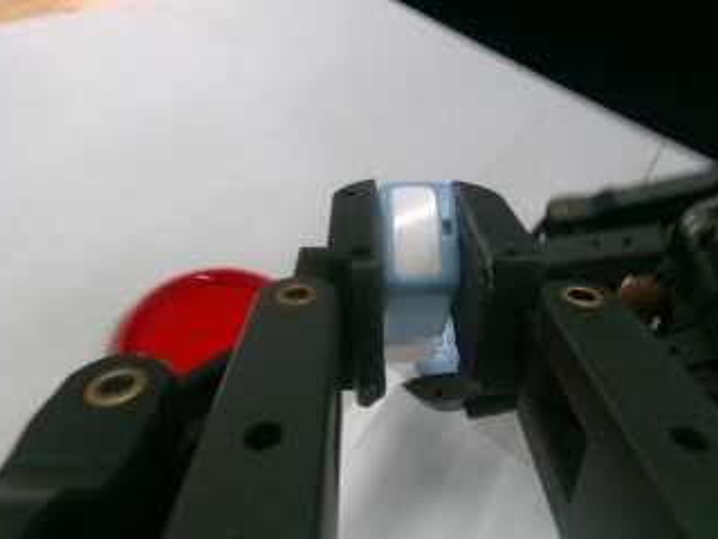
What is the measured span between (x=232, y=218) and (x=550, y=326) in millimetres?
201

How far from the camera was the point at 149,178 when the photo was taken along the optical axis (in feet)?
0.83

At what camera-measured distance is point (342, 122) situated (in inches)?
12.78

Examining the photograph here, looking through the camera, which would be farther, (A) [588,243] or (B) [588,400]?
(A) [588,243]

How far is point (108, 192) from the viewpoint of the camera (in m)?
0.24

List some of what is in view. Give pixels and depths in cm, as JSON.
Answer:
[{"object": "round red dish", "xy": [189, 322], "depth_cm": 19.3}]

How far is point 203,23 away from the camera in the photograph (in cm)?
36.9

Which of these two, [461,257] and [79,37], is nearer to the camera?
[461,257]

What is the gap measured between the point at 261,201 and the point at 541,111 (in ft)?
0.87

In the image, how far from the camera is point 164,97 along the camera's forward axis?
0.985ft

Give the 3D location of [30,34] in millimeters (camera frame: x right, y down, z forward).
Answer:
(-204, -146, 309)

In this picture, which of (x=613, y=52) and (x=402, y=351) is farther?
(x=613, y=52)

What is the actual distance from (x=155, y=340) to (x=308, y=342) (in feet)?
0.45

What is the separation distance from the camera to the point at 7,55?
0.959 ft

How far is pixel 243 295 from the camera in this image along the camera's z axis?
0.21 meters

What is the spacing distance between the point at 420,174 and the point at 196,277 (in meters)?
0.16

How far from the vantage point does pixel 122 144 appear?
10.46 inches

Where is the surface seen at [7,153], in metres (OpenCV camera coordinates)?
(-0.172, -0.057, 0.245)
